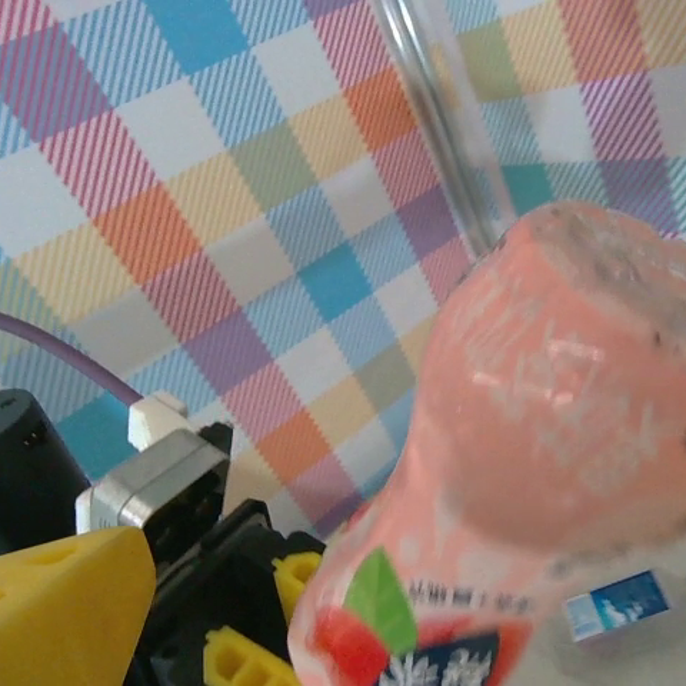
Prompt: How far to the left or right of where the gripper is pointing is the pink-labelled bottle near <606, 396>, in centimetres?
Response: right: 2.6 centimeters

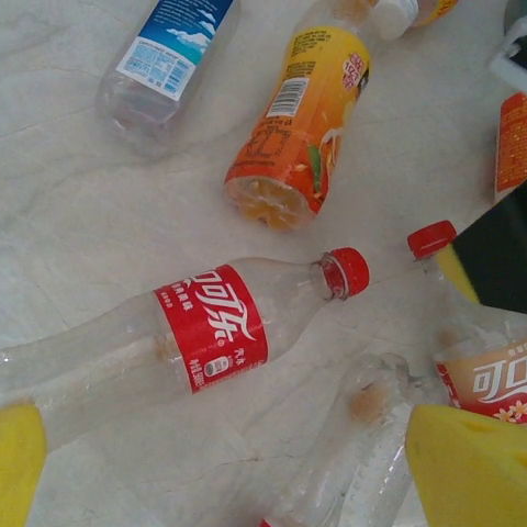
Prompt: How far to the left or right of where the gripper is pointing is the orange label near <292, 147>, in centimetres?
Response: right: 4.1 centimeters

